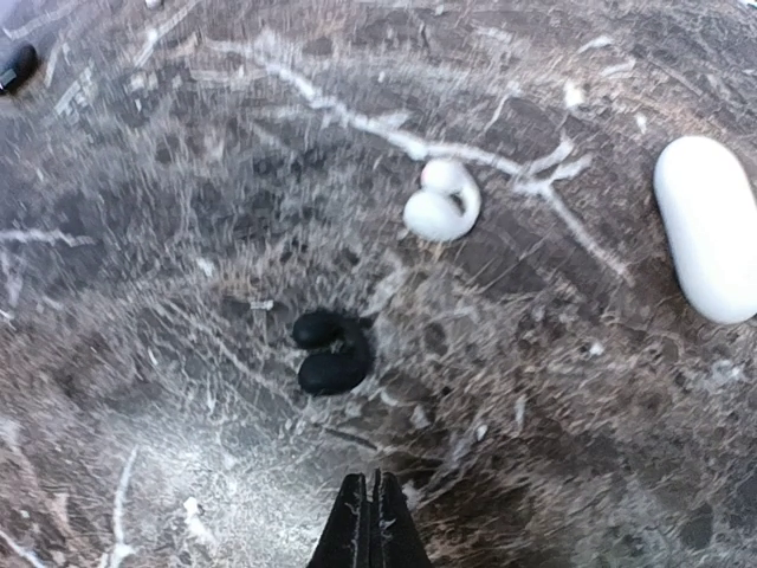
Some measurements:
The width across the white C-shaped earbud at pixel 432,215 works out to 20 millimetres.
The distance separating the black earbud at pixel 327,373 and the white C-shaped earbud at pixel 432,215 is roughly 57 millimetres.
